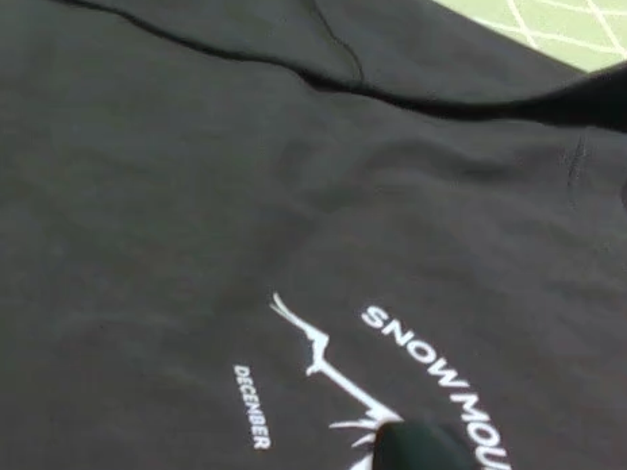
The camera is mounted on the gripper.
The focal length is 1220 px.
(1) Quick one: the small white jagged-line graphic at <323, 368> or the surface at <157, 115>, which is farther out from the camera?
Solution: Comparing the surface at <157, 115> with the small white jagged-line graphic at <323, 368>, the object at greater depth is the surface at <157, 115>.
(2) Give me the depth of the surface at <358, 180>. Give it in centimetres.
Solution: The image puts the surface at <358, 180> at a depth of 44.2 cm.
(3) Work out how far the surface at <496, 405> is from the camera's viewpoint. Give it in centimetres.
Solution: Along the camera's viewing axis, the surface at <496, 405> is 37.0 cm out.
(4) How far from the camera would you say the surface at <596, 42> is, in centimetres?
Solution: Measured from the camera, the surface at <596, 42> is 61.3 cm away.
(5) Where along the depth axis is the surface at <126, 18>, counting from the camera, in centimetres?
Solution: The range from the camera to the surface at <126, 18> is 48.2 cm.
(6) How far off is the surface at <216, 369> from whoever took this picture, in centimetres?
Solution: The camera is separated from the surface at <216, 369> by 33.8 cm.
